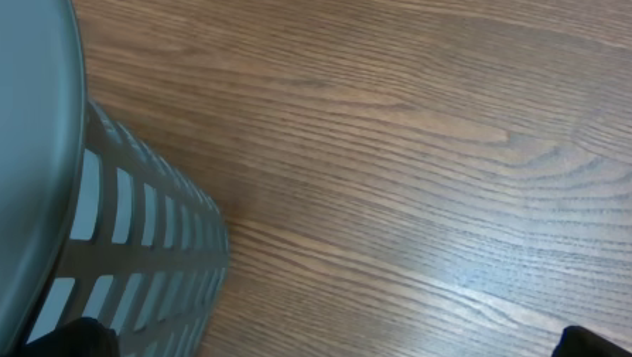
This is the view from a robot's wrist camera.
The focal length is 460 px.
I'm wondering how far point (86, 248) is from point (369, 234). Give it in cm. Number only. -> 24.7
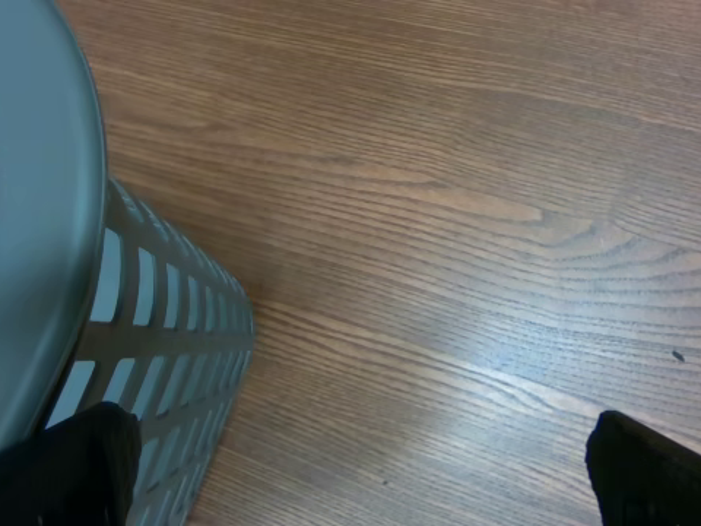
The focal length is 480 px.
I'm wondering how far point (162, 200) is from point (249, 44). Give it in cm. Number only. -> 15.2
